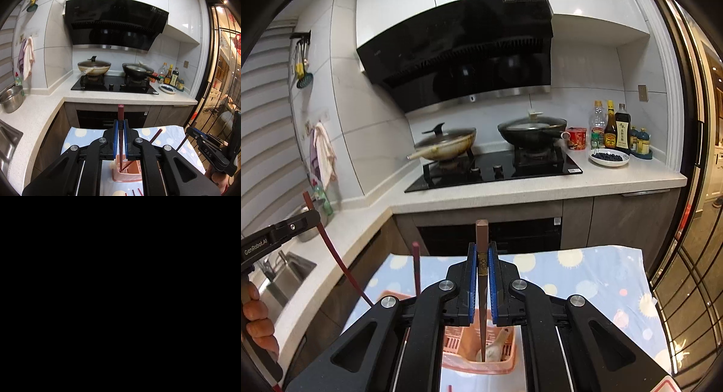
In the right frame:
From the camera's viewpoint, the closer of the blue dotted cloth located at (x=588, y=271) and the brown chopstick located at (x=482, y=238) is the brown chopstick.
The camera sees the spot at pixel (x=595, y=261) at a depth of thirty-six centimetres.
From the look of it, the spot at pixel (x=440, y=146) is seventy-seven centimetres from the camera.
Seen from the camera, the spot at pixel (x=370, y=70) lies at a depth of sixty-three centimetres.
